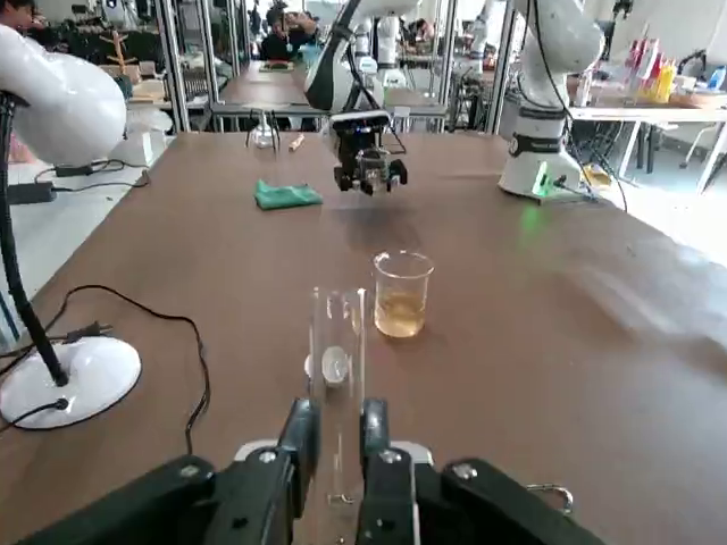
Is the point at (x=65, y=511) or is the point at (x=184, y=145) the farther one from the camera? Reply in plain English.
The point at (x=184, y=145) lies farther out.
How far does the camera sit from the point at (x=191, y=296)? Reply in plain English.
The camera is 66.9 centimetres from the point at (x=191, y=296).
what is distance of the point at (x=658, y=488) to the camera
Reply in plain English.
Around 41.5 centimetres.
how far between the point at (x=150, y=450) and the point at (x=65, y=511)
Reply in plain English.
7.8 centimetres or so.
22 centimetres — is the point at (x=105, y=128) closer than that to the camera?
No
